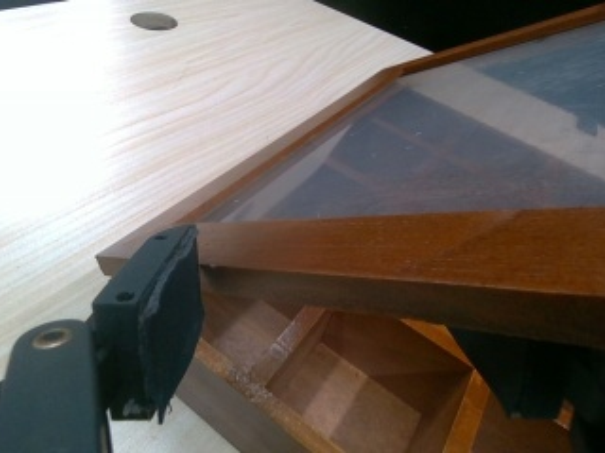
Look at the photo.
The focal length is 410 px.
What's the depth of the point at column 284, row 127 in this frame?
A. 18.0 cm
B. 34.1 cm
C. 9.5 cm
B
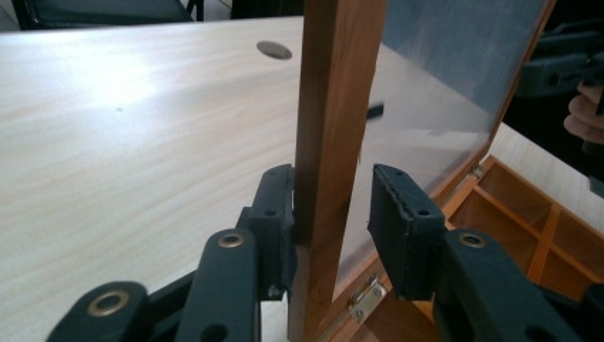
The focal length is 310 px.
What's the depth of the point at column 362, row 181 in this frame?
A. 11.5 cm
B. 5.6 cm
A
